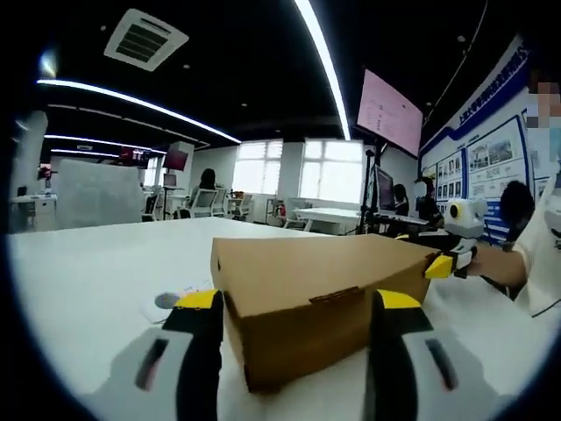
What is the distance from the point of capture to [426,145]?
3465 millimetres

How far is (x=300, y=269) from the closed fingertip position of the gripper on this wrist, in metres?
0.02

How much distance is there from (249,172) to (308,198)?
6.567ft

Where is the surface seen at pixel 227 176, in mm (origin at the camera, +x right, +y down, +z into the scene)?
(-2067, -1121, 5411)

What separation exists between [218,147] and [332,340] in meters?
6.41

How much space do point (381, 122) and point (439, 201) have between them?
114.42 inches

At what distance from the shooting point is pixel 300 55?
5.949 ft

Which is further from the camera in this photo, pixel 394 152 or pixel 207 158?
pixel 207 158

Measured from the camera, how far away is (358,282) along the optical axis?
4.76 inches

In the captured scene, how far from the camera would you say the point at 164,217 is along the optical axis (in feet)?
9.68

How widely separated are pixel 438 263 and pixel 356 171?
4.82 meters

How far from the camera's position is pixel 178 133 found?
422.4 centimetres

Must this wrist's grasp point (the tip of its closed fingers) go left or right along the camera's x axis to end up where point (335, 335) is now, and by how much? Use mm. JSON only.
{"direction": "right", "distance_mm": 33}

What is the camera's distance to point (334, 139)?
477.1 cm

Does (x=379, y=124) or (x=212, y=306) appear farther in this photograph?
(x=379, y=124)

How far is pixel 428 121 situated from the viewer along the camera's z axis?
2.82 m

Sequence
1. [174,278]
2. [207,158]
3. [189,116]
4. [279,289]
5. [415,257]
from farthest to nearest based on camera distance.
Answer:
[207,158] → [189,116] → [174,278] → [415,257] → [279,289]

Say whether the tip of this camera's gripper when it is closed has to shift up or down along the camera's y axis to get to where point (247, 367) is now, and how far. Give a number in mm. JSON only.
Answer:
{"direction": "down", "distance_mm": 45}

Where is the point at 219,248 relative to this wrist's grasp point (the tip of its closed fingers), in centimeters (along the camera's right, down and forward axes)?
(-7.2, -1.5, 4.8)

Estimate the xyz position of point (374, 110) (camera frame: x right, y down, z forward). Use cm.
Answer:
(41.3, -52.4, 77.3)

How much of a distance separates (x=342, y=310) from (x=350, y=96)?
347.8 centimetres

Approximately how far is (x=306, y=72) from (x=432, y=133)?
3.02m

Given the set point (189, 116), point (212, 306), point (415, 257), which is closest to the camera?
point (212, 306)

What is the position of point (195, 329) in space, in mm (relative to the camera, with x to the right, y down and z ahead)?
(-39, 47, 55)

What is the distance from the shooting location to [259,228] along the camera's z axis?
0.81m

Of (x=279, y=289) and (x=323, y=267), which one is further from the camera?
(x=323, y=267)

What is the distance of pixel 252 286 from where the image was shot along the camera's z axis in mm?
107
